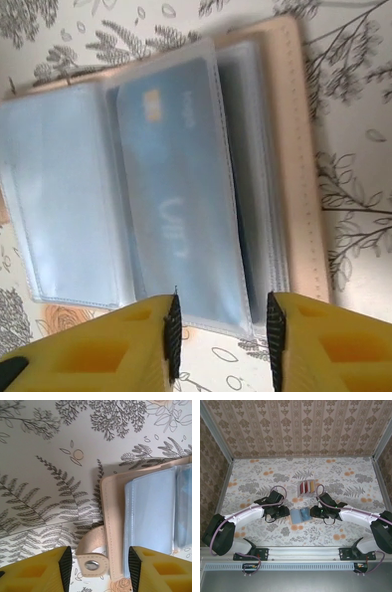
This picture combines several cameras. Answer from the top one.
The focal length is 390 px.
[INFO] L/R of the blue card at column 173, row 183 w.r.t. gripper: left
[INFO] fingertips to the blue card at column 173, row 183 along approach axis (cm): 5.4
